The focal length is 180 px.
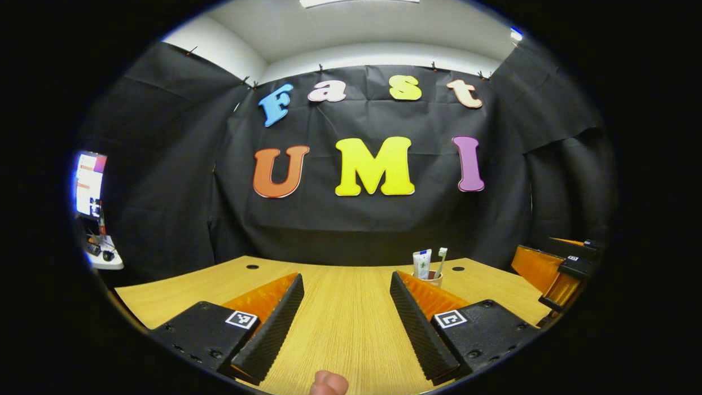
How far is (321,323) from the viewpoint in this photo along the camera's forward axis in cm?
19.5

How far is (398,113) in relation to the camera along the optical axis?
18.61 inches

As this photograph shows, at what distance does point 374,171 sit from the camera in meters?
0.468

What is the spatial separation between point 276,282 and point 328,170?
0.398 meters

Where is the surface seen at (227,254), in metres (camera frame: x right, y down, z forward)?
(-0.416, 0.217, 0.477)

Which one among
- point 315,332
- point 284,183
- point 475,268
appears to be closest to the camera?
point 315,332

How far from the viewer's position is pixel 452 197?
442 millimetres

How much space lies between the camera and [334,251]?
0.483 m

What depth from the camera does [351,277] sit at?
38.8 cm

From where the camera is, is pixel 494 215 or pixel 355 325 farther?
pixel 494 215

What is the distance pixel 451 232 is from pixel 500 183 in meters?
0.227

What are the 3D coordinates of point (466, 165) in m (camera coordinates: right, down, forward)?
(0.330, -0.107, 0.434)

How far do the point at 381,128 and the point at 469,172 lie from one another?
288 mm

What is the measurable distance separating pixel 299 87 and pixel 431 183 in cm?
55.8

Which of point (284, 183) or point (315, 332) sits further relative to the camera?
point (284, 183)

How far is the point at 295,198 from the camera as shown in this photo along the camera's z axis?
49.5 cm

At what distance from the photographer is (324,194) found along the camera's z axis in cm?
48.8
